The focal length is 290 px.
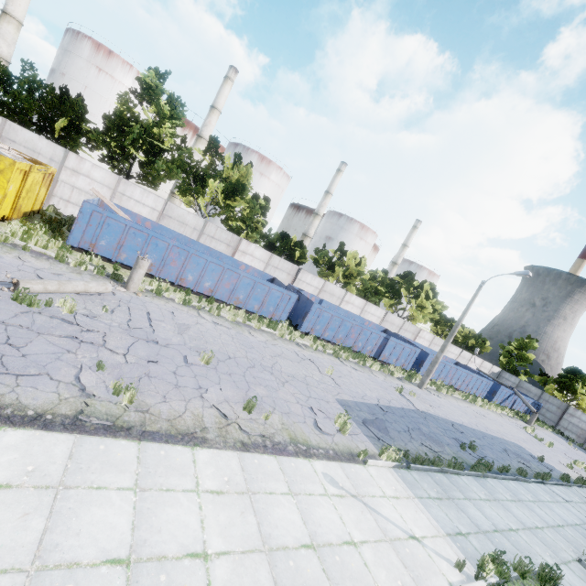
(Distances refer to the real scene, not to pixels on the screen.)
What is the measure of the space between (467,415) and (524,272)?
10.6m

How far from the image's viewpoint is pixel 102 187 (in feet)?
60.6

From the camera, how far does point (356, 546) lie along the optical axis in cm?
555

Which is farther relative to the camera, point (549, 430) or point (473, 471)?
point (549, 430)

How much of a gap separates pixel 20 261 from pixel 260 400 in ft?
30.1

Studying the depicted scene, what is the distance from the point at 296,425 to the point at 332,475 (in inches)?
67.9

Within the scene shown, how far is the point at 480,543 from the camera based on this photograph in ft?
24.7

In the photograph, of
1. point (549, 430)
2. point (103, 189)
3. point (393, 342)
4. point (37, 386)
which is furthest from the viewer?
point (549, 430)

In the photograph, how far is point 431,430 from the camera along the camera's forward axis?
1395 centimetres

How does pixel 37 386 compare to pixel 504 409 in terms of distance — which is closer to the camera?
pixel 37 386

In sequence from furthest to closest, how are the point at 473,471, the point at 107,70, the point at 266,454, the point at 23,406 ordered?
the point at 107,70 → the point at 473,471 → the point at 266,454 → the point at 23,406

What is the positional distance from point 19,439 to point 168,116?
22.2 meters

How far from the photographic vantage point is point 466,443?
13492 mm

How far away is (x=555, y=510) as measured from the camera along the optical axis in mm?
12117

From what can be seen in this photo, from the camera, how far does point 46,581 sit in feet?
10.3

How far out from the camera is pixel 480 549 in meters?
7.27

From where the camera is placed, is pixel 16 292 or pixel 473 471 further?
pixel 473 471

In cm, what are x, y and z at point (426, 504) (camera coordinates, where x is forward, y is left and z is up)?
(799, -363, -576)

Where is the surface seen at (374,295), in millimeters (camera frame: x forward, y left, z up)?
(35344, -9775, -276)

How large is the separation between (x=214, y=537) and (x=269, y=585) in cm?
101

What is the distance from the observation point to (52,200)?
58.2 ft

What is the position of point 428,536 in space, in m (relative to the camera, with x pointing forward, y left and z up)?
(6.80, -3.14, -5.65)

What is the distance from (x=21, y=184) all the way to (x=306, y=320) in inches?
608
